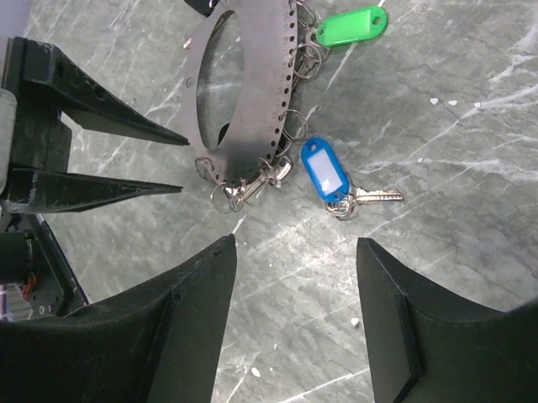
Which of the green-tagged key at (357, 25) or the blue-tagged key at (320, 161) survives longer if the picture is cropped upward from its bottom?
The green-tagged key

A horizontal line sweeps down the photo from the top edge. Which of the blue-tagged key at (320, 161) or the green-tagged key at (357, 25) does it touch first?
The green-tagged key

